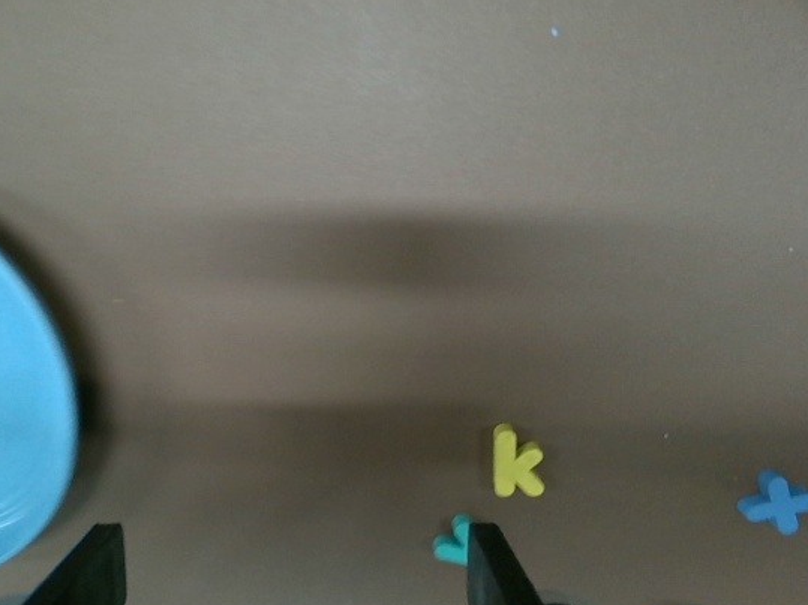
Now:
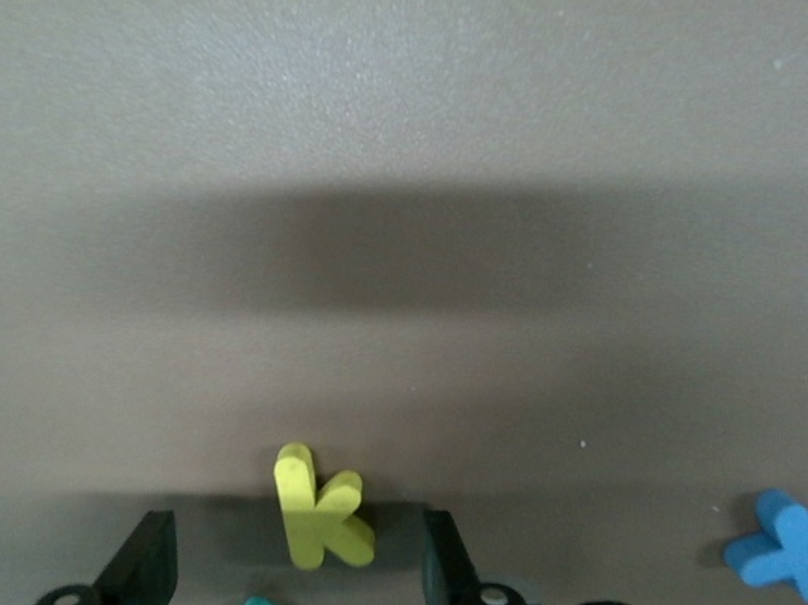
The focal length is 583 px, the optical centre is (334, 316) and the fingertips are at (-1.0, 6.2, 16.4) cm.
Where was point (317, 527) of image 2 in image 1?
[513, 471]
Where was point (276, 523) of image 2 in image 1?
[488, 466]
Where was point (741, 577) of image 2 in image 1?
[746, 516]
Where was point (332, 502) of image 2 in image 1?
[525, 458]
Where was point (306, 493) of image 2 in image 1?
[512, 452]
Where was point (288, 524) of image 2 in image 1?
[496, 468]
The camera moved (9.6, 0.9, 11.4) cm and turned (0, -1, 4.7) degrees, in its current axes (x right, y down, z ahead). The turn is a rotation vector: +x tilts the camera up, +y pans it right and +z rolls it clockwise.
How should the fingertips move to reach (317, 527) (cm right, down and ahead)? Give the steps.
Match in image 1: (513, 471)
Lens distortion: small
Without the rotation = (513, 471) rotated by (0, 1, -4.7) degrees = (536, 456)
Disparity in x = 536 - 317 = 219 px
Pixels from centre = 536 - 334 = 202 px
Depth = (focal length * move right - pixels from centre * move ahead) / disparity = (583 * 9.6 - 202 * 11.4) / 219 = (5596.8 - 2302.8) / 219 = 3294 / 219 = 15.0 cm
Right of the camera = (x - centre x) * depth / focal length = (317 - 334) * 15.0 / 583 = -0.4 cm
Down from the camera = (y - centre y) * depth / focal length = (527 - 316) * 15.0 / 583 = 5.4 cm
Offset = (right, down, depth) - fingertips = (-0.4, 5.4, 15.0) - (-1.0, 6.2, 16.4) = (0.6, -0.8, -1.4) cm
If I closed now, would that point be between the fingertips? yes
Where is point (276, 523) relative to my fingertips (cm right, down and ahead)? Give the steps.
Match in image 1: (488, 466)
Lens distortion: small
Without the rotation = (488, 466) rotated by (0, 1, -4.7) degrees = (511, 453)
Disparity in x = 511 - 276 = 235 px
Pixels from centre = 511 - 334 = 177 px
Depth = (focal length * move right - pixels from centre * move ahead) / disparity = (583 * 9.6 - 177 * 11.4) / 235 = (5596.8 - 2017.8) / 235 = 3579 / 235 = 15.2 cm
Right of the camera = (x - centre x) * depth / focal length = (276 - 334) * 15.2 / 583 = -1.5 cm
Down from the camera = (y - centre y) * depth / focal length = (523 - 316) * 15.2 / 583 = 5.4 cm
Offset = (right, down, depth) - fingertips = (-1.5, 5.4, 15.2) - (-1.0, 6.2, 16.4) = (-0.5, -0.8, -1.2) cm
If I closed now, would that point be between the fingertips? yes
